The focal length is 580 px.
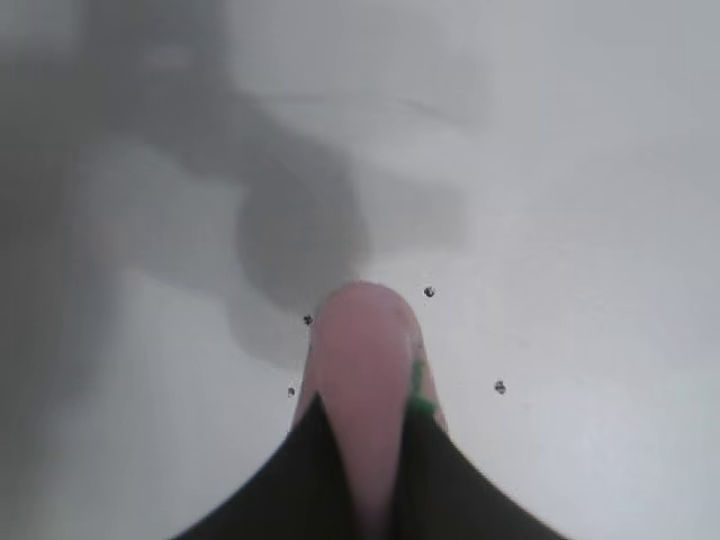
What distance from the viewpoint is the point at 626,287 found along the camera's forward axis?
0.758ft

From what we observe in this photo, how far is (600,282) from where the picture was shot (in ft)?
0.759

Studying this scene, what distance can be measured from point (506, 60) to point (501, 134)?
0.028 meters

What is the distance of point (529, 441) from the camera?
0.240m

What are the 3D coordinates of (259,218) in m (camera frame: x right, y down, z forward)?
(-0.043, -0.016, 0.238)

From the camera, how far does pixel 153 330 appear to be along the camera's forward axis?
246 millimetres

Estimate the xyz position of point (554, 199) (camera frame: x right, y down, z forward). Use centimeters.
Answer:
(7.5, -2.3, 22.9)

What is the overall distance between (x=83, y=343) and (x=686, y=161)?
25.6 cm

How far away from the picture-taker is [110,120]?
0.785 feet

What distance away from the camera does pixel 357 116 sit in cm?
23.2

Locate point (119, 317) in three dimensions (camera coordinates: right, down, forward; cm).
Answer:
(-10.4, 2.6, 24.7)

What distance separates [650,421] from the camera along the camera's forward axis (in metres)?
0.236

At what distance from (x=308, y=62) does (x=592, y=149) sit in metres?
0.117

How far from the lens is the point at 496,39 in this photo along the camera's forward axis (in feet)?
0.741

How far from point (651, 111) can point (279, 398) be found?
0.188 metres

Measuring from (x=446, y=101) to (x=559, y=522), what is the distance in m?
0.179

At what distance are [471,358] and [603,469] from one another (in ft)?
0.232

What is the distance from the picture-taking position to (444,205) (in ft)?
0.762
